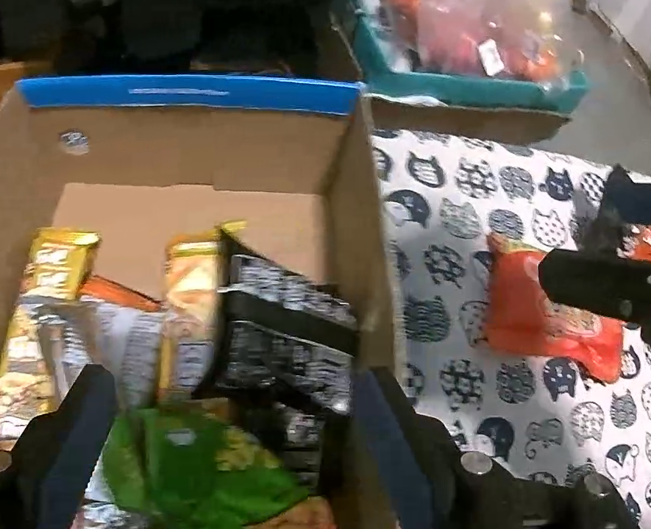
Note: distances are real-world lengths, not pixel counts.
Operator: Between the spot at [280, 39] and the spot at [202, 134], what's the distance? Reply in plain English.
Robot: The direct distance between the spot at [280, 39] and the spot at [202, 134] works out to 54.7cm.
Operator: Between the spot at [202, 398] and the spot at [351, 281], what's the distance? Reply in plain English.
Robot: The direct distance between the spot at [202, 398] and the spot at [351, 281] works out to 11.9cm.
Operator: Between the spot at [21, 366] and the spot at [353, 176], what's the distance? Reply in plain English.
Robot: The direct distance between the spot at [21, 366] and the spot at [353, 176] works out to 23.2cm.
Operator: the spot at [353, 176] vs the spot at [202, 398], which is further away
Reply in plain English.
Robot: Seen from the camera, of the spot at [353, 176] and the spot at [202, 398] the further one is the spot at [353, 176].
